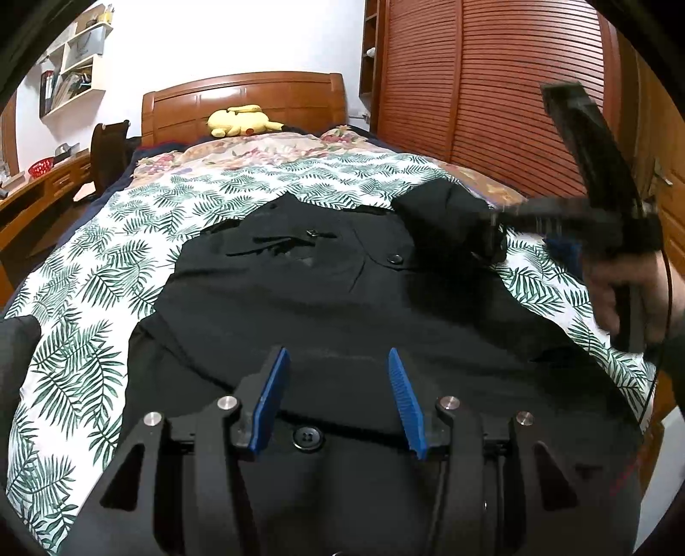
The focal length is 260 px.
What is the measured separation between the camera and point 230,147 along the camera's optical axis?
118.8cm

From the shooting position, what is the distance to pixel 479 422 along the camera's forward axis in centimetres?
6.2

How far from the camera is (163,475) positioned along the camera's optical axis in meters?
0.044

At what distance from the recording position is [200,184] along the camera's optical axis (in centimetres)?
69.8

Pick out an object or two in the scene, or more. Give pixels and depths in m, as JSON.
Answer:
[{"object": "collar", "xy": [394, 258], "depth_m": 0.370}]

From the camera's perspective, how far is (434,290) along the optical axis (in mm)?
316

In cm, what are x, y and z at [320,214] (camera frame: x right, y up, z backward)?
(-3.4, 12.6, -45.5)

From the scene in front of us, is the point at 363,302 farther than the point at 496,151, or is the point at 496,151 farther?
the point at 496,151

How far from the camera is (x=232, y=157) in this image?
1.115m

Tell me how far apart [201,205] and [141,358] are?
0.450 meters

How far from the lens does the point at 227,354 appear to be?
21.6cm

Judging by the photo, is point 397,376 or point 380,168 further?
point 380,168

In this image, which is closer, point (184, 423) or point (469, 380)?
point (184, 423)

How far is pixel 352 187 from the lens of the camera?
634 mm

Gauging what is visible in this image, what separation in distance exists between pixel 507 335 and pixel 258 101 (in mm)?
1835

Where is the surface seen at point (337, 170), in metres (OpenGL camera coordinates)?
(-0.006, 0.365, -0.781)

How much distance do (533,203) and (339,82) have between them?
6.529 ft

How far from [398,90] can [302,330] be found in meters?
1.524
